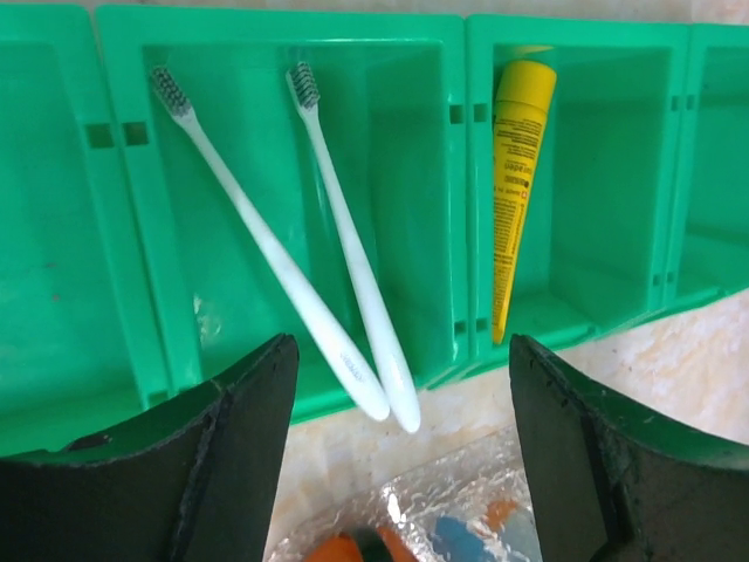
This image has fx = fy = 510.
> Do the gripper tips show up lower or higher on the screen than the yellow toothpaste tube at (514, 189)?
lower
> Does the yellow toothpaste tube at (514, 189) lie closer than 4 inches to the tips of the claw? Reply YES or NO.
NO
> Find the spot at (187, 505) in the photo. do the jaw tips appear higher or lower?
higher
